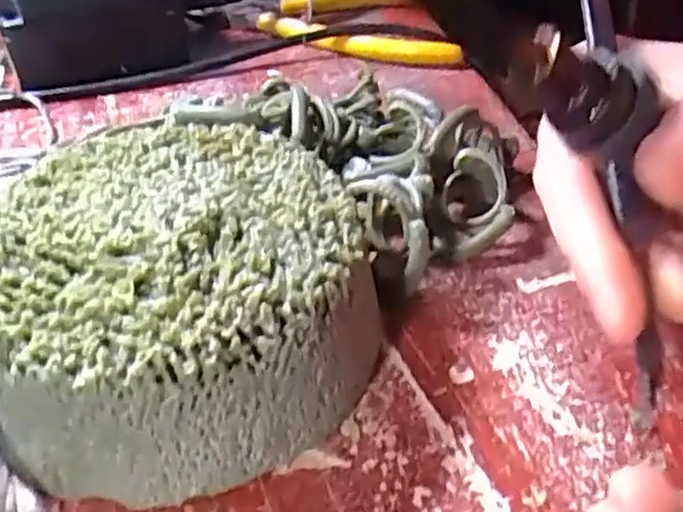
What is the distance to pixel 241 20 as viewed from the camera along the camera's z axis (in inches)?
14.77

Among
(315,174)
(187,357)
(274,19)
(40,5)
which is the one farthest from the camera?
(274,19)

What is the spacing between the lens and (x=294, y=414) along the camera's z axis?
0.175 meters

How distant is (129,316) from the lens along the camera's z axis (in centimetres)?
16.2

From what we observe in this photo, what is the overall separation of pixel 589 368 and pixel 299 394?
0.084 meters

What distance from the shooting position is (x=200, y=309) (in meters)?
0.162

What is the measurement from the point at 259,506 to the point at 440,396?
0.181ft

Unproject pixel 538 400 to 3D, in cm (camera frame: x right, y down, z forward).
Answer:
(5.3, 3.9, 19.3)

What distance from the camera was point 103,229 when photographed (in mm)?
182

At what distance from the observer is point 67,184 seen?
20.1 cm

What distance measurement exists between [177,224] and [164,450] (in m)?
0.054

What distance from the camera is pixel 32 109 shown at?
317mm

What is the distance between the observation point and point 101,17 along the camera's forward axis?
1.039ft

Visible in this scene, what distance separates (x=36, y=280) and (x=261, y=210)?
0.186 ft

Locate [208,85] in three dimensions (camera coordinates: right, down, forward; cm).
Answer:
(-6.2, -7.9, 33.3)

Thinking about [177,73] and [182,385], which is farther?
[177,73]

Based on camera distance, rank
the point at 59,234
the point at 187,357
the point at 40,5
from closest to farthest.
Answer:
the point at 187,357, the point at 59,234, the point at 40,5

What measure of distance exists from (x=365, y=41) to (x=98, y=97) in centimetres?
12.7

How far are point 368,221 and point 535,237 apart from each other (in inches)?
2.36

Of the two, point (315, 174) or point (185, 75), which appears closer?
point (315, 174)

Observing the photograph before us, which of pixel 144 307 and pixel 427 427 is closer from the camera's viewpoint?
pixel 144 307

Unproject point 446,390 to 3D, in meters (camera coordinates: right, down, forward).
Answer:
(0.029, 0.036, 0.197)

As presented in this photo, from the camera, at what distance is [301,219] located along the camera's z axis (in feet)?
0.616
